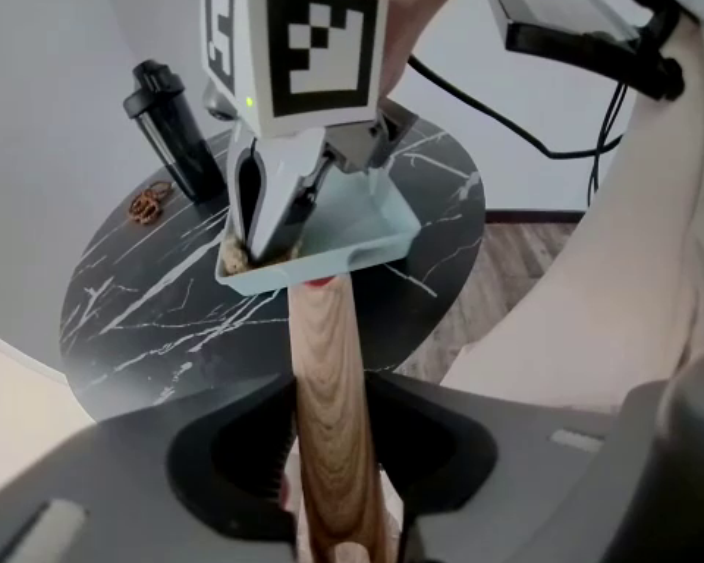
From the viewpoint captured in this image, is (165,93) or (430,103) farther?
(430,103)

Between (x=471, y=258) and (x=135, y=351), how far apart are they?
13.11 inches

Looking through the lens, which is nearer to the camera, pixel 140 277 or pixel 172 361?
pixel 172 361

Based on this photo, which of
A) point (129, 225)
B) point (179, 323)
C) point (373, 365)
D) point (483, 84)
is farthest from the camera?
point (483, 84)

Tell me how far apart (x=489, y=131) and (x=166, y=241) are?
1.171 meters

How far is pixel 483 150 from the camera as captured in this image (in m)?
0.845

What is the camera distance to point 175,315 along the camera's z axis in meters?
0.179

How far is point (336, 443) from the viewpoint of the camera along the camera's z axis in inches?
3.02

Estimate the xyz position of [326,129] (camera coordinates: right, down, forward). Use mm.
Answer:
(-11, -70, 88)

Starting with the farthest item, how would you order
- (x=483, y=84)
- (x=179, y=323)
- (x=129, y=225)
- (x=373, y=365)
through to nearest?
1. (x=483, y=84)
2. (x=129, y=225)
3. (x=179, y=323)
4. (x=373, y=365)

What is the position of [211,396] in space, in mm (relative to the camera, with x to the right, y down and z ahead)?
(-44, 38, 59)

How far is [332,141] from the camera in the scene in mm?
95

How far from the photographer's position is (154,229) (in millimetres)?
274

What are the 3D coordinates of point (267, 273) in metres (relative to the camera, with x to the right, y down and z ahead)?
(-0.062, -0.006, 0.156)

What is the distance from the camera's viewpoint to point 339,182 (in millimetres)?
256

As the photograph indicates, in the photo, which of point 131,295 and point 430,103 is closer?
point 131,295

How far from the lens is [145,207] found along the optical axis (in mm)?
313

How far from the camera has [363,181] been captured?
0.253m

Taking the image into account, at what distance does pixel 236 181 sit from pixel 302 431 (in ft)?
0.567

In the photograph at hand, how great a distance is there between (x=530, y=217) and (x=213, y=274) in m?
1.560

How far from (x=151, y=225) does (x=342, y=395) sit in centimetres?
41.5

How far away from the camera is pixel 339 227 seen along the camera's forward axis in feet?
0.700

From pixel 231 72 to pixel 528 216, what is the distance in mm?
1546
